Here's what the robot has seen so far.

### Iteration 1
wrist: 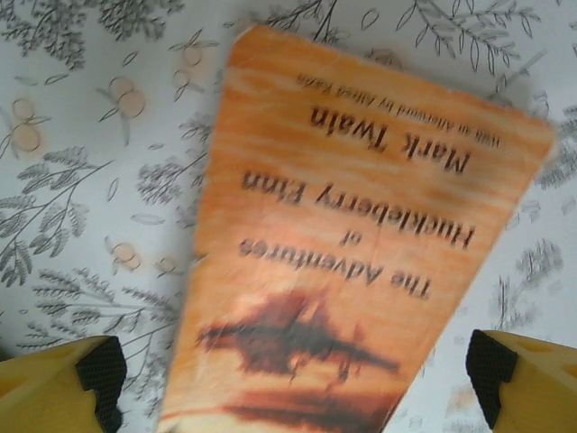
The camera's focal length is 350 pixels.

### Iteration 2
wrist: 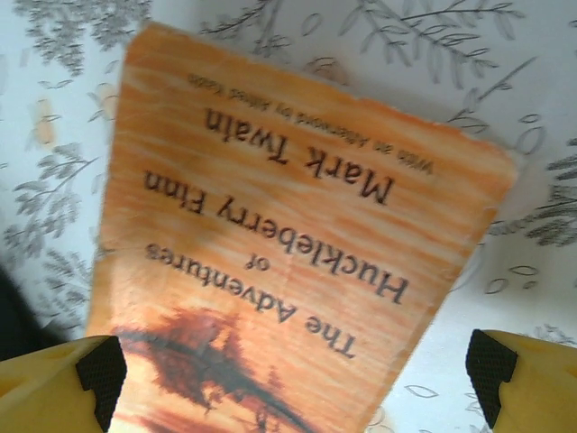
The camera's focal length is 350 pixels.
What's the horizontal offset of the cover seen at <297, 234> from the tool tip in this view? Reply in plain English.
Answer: Estimate: 0.1 cm to the right.
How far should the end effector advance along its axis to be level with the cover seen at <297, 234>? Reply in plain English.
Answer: Approximately 1.9 cm.
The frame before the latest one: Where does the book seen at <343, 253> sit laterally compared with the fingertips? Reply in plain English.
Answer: 1.7 cm to the right, more or less.
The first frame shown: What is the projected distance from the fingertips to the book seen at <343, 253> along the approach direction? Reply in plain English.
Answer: I'd say 3.8 cm.
